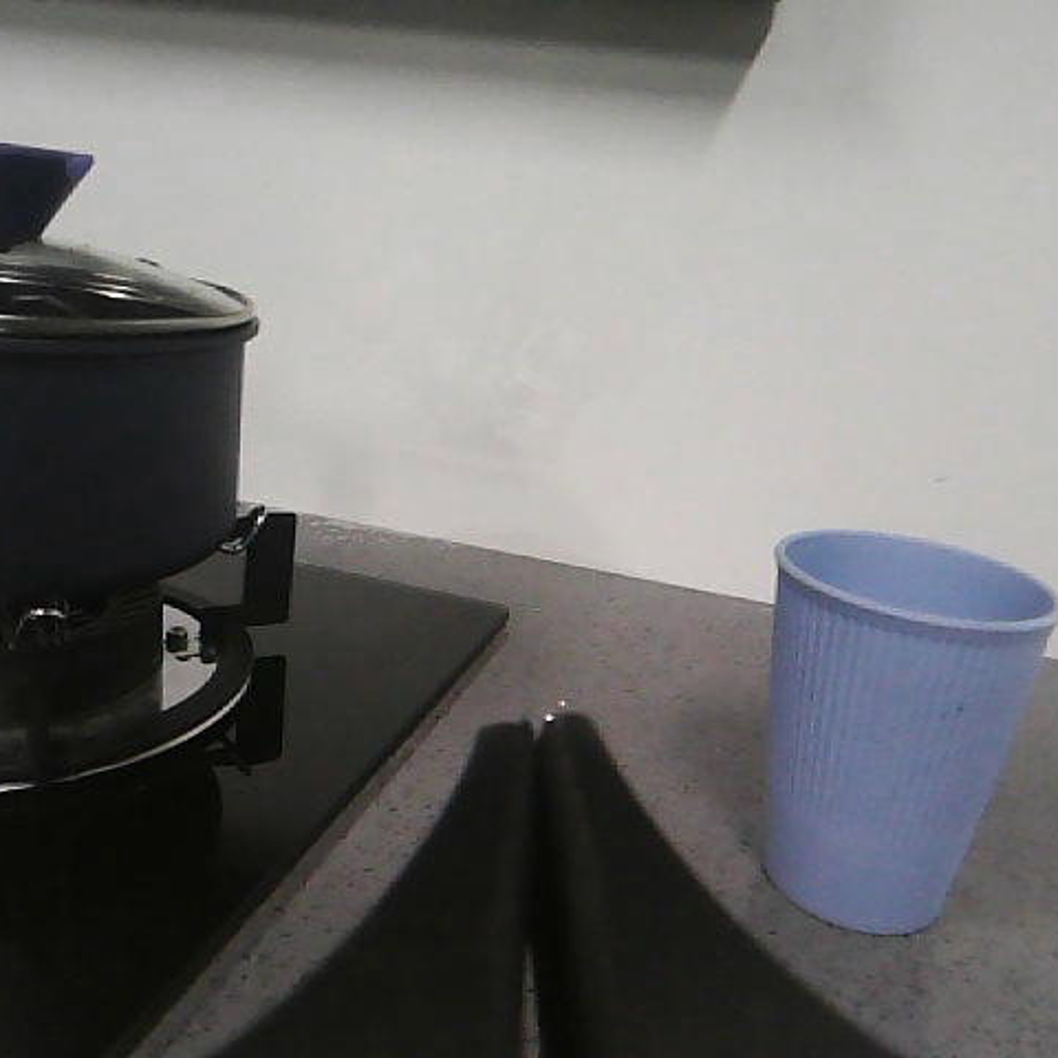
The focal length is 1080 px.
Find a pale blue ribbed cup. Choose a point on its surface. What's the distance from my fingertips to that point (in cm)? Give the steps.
Where the fingertips would meet: at (554, 799), depth ≈ 11.7 cm
Pale blue ribbed cup: at (909, 640), depth ≈ 28.2 cm
Forward = object depth - fingertip depth = 28.2 - 11.7 = 16.5 cm
Right of the fingertips ≈ 9.3 cm
Down from the fingertips ≈ 0.3 cm
Straight-line distance = √(forward² + right² + down²) = √(16.5² + 9.3² + 0.3²) = 18.9 cm
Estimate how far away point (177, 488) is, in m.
0.35
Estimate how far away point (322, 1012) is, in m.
0.06
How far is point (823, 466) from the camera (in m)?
0.59
